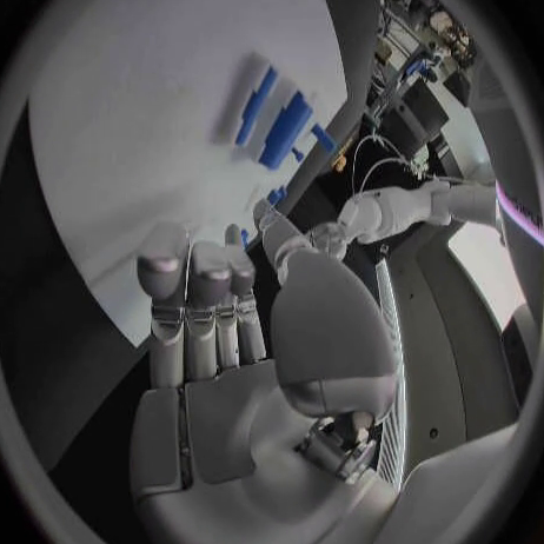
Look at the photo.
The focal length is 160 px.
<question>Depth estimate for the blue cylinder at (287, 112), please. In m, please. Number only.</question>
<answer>0.105</answer>
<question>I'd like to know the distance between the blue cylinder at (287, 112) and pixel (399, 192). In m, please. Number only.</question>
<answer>0.457</answer>
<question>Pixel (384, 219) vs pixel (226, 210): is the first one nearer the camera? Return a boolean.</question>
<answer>false</answer>
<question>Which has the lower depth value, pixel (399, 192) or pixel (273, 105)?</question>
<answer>pixel (273, 105)</answer>
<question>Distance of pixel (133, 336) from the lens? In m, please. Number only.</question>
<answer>0.176</answer>
